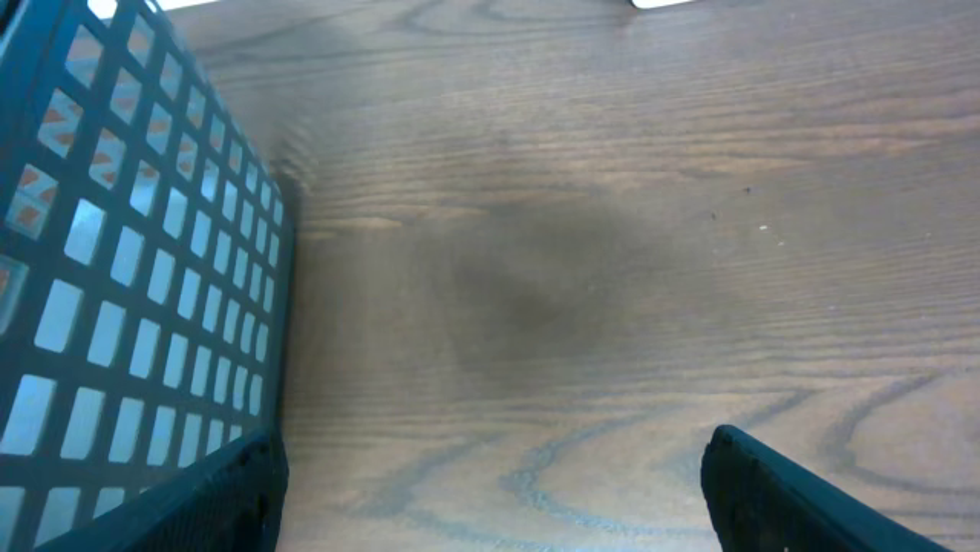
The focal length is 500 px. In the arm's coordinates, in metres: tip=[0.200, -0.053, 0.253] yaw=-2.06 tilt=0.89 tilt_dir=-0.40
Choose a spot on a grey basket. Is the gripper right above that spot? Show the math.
Grey basket: at (147, 224)
Going straight down, the gripper lands at: (531, 489)
Gap right in the picture ≈ -0.176 m
Gap up in the picture ≈ 0.111 m
Picture right, in the arm's axes = (cos(yaw), sin(yaw)) = (cos(-2.06), sin(-2.06)) = (-0.470, -0.883)
Picture up, in the arm's axes = (-sin(yaw), cos(yaw)) = (0.883, -0.470)
Move = gap right × picture right + gap up × picture up = -0.176 × (-0.470, -0.883) + 0.111 × (0.883, -0.470) = (0.181, 0.103) m
Target = tip + move = (0.200, -0.053) + (0.181, 0.103) = (0.381, 0.050) m
Distance to move = √(0.181² + 0.103²) = 0.208 m
Lined up (within 0.02 m)? 0.208 ≥ 0.02, so no
